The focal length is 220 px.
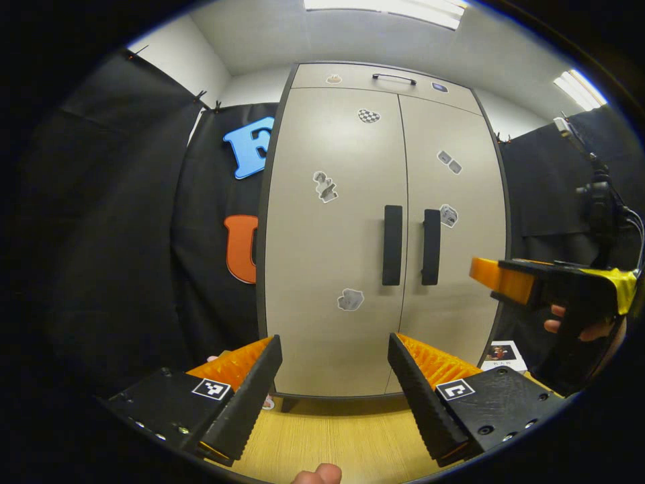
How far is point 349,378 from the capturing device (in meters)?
0.346

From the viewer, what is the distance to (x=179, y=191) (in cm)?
69.9

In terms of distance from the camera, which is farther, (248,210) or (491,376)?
(248,210)

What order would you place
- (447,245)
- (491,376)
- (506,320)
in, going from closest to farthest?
1. (491,376)
2. (447,245)
3. (506,320)

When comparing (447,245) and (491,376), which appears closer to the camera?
(491,376)

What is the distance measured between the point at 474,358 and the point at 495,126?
1289 millimetres

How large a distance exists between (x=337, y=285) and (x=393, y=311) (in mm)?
114

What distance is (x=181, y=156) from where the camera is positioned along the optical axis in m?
0.669

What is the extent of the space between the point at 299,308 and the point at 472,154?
0.500 meters

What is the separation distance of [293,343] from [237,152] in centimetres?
80.0

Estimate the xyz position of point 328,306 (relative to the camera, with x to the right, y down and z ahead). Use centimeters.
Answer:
(0.9, 12.2, 34.6)

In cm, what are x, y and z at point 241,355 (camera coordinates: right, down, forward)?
(-5.1, 7.8, 10.8)

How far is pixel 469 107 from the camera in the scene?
0.346 m

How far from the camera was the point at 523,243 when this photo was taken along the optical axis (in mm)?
693

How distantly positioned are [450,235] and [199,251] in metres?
0.779

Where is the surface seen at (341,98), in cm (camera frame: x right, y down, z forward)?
(3.1, -33.6, 35.0)

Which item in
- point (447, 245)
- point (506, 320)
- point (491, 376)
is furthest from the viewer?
point (506, 320)

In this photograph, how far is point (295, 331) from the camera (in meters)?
0.347

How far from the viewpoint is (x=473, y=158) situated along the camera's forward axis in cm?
34.4

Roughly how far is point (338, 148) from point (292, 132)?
0.313 feet

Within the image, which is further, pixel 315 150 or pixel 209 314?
pixel 209 314

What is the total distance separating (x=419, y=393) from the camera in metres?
0.068

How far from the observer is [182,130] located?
636 mm
